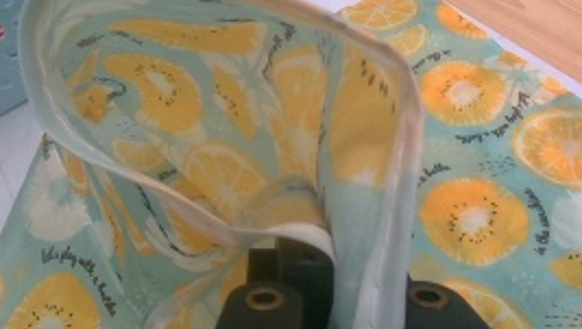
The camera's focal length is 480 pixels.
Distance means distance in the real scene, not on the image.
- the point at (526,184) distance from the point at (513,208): 1.6 centimeters.
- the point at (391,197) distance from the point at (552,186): 18.5 centimeters.
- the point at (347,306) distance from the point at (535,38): 31.0 centimeters.
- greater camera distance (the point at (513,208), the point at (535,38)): The point at (535,38).
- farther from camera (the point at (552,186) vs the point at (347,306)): The point at (552,186).
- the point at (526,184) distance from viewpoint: 23.8 centimeters.
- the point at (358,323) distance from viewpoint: 7.3 centimeters.
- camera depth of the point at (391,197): 8.5 centimeters.
